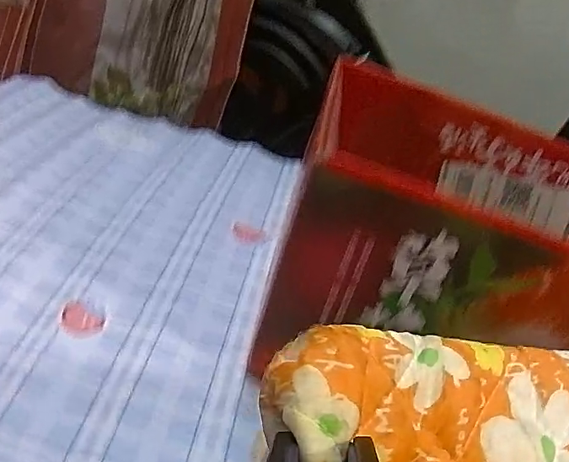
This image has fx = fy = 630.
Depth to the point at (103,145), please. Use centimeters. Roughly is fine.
53 centimeters.

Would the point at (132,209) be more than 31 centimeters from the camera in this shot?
Yes.

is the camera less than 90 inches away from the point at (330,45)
Yes.

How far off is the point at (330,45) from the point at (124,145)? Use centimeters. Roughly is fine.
69 centimeters.

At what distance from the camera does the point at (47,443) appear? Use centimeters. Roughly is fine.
25 centimeters.

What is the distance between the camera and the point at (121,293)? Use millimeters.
357 millimeters.

